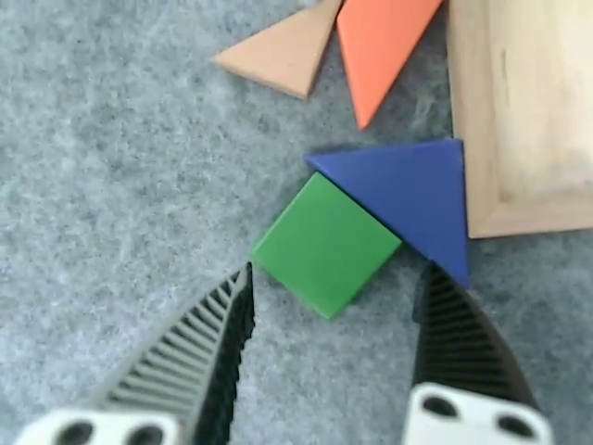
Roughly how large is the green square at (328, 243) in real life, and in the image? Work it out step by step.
True size: about 3.5 cm
Endpoints: (290, 289), (359, 206)
Size in the image = sqrt((359 - 290)^2 + (289 - 206)^2) = 108 px
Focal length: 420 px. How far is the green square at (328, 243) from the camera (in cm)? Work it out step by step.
Distance = focal length * true size / size in the image = 420 * 3.5 / 108 = 13.6 cm
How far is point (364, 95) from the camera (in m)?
0.131
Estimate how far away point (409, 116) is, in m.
0.139
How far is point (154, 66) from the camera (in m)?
0.146
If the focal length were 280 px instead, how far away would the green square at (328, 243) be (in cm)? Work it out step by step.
Distance = focal length * true size / size in the image = 280 * 3.5 / 108 = 9.1 cm
